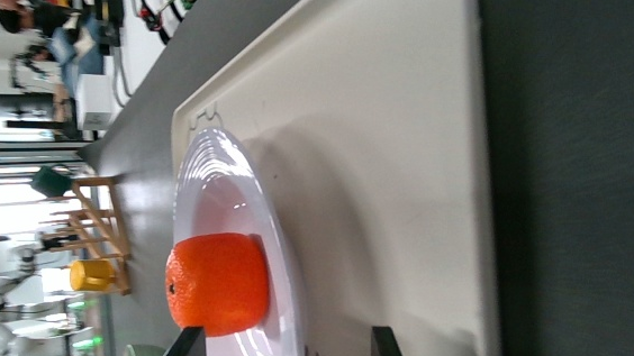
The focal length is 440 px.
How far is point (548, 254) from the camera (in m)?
0.120
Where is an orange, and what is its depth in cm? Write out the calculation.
Position in the image: (219, 284)
Edges: (212, 233), (223, 335)
Span in the image = √((223 - 212)² + (335 - 233)²) = 103 px
Actual span ≈ 6.4 cm
Depth = focal length · actual span / span in the image = 440 · 6.4 / 103 = 27.3 cm
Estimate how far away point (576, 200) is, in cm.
11.3
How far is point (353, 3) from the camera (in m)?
0.188
